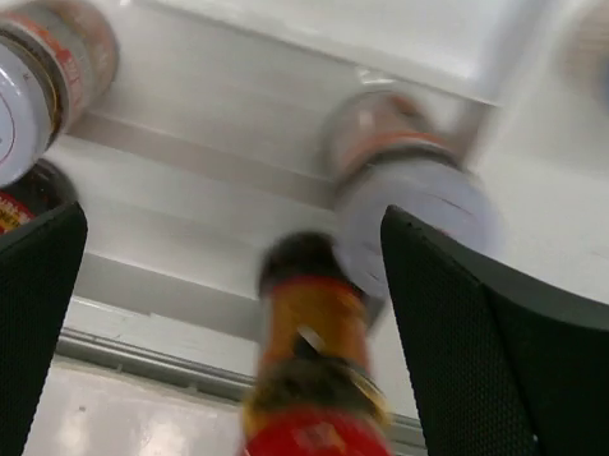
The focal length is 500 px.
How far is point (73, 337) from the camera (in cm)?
37.8
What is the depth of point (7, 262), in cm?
10.3
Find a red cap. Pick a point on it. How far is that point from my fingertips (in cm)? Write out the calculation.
Where the fingertips would meet: at (231, 216), depth ~ 14.9 cm
Red cap: at (301, 434), depth ~ 19.2 cm
Forward = object depth - fingertip depth = 19.2 - 14.9 = 4.3 cm
Right of the fingertips ~ 2.5 cm
Down from the fingertips ~ 8.9 cm
Straight-line distance = sqrt(forward**2 + right**2 + down**2) = sqrt(4.3**2 + 2.5**2 + 8.9**2) = 10.2 cm
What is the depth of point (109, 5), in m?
0.260
